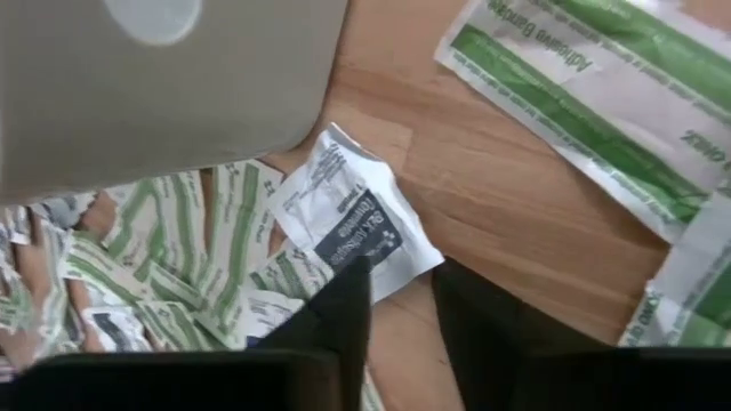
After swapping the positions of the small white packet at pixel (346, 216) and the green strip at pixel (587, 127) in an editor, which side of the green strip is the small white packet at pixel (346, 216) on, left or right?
right
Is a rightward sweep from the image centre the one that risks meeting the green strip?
yes
